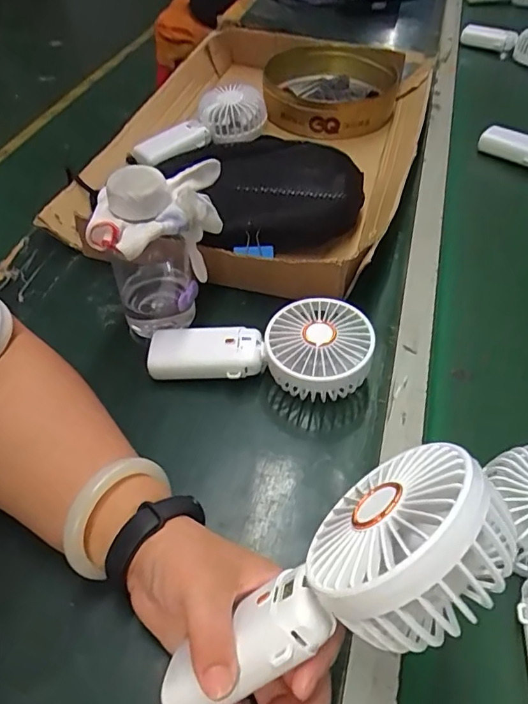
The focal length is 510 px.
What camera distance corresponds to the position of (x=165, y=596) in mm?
259

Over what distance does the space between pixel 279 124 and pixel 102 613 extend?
1.941 feet

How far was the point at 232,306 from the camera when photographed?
502mm

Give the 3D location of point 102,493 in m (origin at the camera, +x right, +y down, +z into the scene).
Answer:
(-0.098, 0.086, 0.308)

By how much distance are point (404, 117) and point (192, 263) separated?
396 mm

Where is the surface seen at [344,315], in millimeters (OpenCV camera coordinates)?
(68, -31, 432)

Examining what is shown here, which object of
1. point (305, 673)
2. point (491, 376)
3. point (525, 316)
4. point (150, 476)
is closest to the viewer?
point (305, 673)

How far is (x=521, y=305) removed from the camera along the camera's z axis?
2.777 feet

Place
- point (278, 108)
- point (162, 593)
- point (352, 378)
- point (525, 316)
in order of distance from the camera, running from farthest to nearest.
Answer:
point (525, 316) → point (278, 108) → point (352, 378) → point (162, 593)

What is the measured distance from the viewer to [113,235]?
0.362 m

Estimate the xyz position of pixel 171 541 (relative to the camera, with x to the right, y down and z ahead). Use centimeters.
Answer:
(-5.1, 10.4, 28.0)

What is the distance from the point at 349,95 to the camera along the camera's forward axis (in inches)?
26.45

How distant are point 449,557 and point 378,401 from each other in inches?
9.62

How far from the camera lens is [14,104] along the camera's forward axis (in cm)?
184.6

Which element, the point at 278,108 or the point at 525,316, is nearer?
the point at 278,108

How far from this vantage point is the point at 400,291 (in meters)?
0.515

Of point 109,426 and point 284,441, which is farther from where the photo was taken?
point 284,441

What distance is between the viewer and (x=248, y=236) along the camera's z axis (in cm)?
50.1

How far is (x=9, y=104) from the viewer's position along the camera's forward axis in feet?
6.066

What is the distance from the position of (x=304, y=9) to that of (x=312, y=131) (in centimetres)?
42.9

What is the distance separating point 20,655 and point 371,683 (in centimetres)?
21.2

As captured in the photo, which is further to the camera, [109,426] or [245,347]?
[245,347]

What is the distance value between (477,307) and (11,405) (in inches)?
31.54
